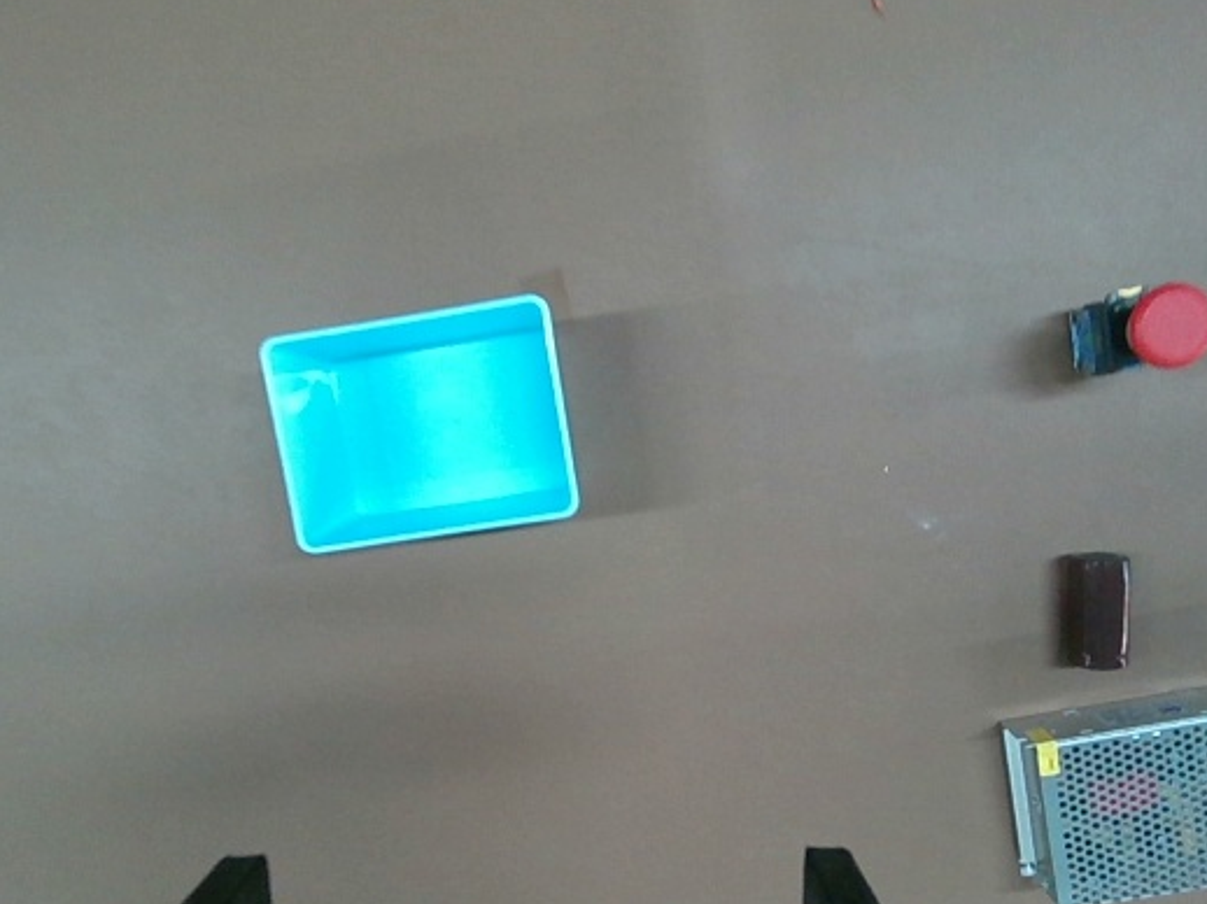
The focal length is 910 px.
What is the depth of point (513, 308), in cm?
43.7
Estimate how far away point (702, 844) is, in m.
0.539
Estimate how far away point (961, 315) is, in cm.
48.9
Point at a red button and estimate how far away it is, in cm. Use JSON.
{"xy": [1159, 329], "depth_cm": 41.7}
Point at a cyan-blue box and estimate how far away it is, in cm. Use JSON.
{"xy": [420, 422], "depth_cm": 51.1}
